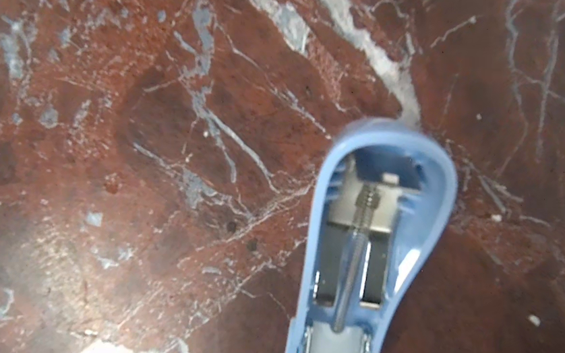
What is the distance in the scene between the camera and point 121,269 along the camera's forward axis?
13.1cm

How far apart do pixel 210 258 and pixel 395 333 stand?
0.058m

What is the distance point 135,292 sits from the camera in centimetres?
13.0

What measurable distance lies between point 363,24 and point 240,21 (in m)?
0.036

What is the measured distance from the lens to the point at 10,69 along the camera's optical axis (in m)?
0.134

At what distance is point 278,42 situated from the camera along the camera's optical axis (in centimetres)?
13.6

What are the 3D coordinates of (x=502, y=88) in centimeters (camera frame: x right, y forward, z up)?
(6.6, 13.6, 2.4)

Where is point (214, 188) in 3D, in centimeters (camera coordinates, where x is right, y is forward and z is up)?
(-2.0, 13.3, -0.4)

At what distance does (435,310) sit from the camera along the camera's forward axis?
13.2cm

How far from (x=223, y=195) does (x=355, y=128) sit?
1.68 inches

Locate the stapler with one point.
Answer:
(388,219)

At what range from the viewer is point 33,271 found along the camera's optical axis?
13.0cm

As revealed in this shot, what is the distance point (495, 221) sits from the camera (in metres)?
0.134

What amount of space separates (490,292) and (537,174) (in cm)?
3.6

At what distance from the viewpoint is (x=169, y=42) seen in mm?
135
